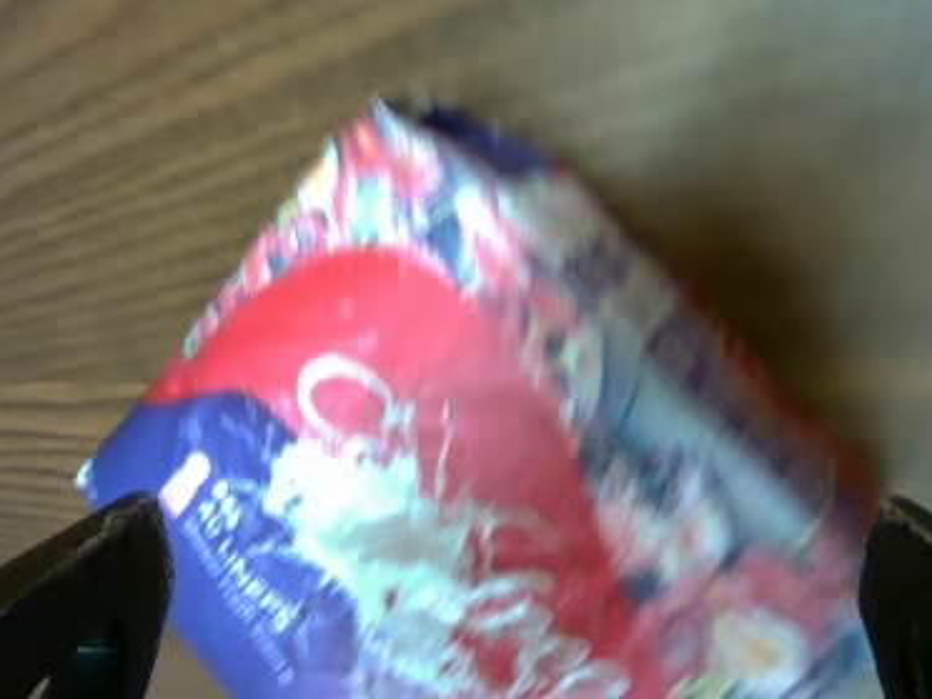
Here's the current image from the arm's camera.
Query: Is the pointing axis of your fingers within 4cm of the red-and-blue packet at (504, 497)? Write 1 for yes and 0 for no.
Result: 1
Query: Measured only along the gripper's pointing direction, how far away from the fingertips is the red-and-blue packet at (504, 497)? Give it in centimetres.
Result: 3.6cm
